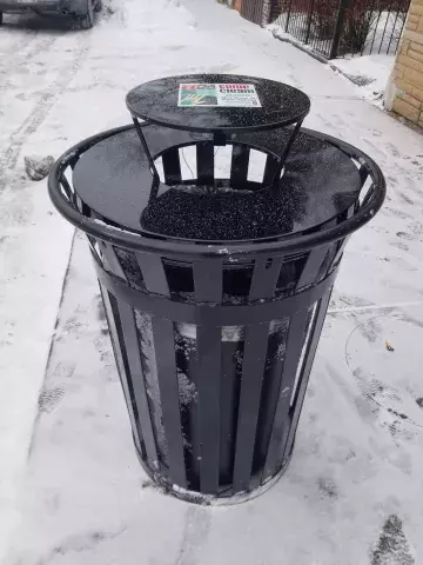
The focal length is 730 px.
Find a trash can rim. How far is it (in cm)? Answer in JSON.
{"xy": [215, 248], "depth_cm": 150.6}
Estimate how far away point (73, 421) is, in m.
2.461
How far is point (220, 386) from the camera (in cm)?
183.0
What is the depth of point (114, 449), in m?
2.377
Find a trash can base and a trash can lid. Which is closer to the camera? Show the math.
Trash can base: pixel (209, 497), depth ≈ 219.5 cm
Trash can lid: pixel (223, 208), depth ≈ 169.5 cm
Compare the depths: 169.5 < 219.5
Answer: trash can lid
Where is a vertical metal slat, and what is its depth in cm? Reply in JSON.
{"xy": [209, 374], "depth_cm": 178.4}
